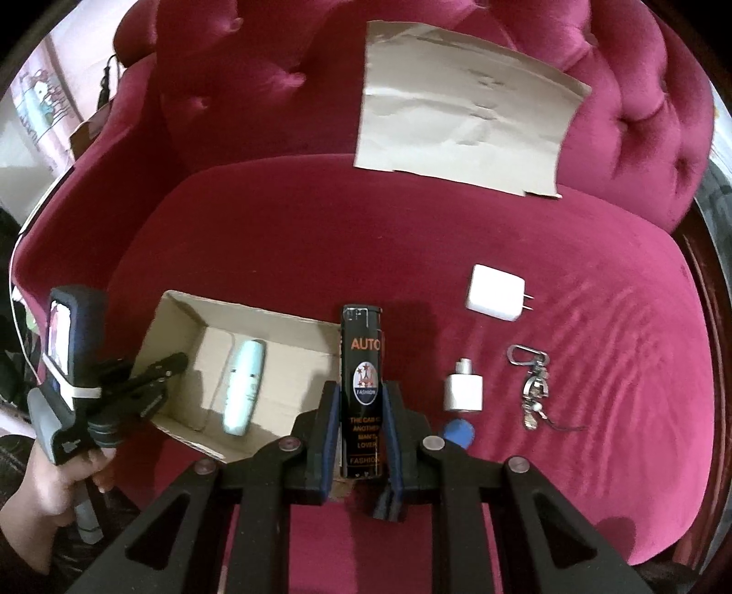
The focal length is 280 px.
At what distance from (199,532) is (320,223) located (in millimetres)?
328

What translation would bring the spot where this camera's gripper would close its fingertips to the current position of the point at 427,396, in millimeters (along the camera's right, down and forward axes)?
(57, 34, 107)

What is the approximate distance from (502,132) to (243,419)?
480 mm

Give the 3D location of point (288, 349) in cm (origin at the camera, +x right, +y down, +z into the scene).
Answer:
(-7.0, 3.2, 25.9)

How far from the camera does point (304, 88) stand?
0.318m

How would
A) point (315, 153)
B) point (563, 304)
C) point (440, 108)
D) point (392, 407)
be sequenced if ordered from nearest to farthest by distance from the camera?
point (392, 407), point (563, 304), point (440, 108), point (315, 153)

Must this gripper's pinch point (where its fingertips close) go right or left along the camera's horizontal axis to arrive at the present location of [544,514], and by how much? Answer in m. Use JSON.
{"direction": "right", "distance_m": 0.045}

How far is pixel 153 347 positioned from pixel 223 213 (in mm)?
231

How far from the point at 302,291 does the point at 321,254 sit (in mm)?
49

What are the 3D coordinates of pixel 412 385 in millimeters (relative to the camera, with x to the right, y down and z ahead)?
(45, 62, 241)

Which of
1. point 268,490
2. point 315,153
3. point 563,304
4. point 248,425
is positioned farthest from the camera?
point 315,153

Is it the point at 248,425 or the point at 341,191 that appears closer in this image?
the point at 248,425

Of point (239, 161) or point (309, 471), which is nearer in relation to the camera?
point (309, 471)

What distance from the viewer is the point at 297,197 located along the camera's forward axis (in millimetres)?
352

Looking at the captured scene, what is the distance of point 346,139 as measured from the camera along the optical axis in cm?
38.3

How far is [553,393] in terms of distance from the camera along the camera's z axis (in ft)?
0.728

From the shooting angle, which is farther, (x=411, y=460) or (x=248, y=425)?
(x=248, y=425)

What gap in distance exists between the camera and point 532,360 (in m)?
0.237

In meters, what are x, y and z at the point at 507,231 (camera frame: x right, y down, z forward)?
(0.176, -0.103, 0.299)

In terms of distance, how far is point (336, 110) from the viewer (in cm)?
34.2

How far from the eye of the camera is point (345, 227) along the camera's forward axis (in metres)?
0.319

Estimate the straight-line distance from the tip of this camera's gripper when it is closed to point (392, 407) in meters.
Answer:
0.035

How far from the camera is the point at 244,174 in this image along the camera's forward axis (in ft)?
1.305

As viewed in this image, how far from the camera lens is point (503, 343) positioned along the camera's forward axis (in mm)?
248

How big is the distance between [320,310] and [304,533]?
0.217 metres

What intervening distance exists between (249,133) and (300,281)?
1.064ft

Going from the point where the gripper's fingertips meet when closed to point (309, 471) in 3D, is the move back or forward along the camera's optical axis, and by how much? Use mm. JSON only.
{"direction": "back", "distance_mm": 62}
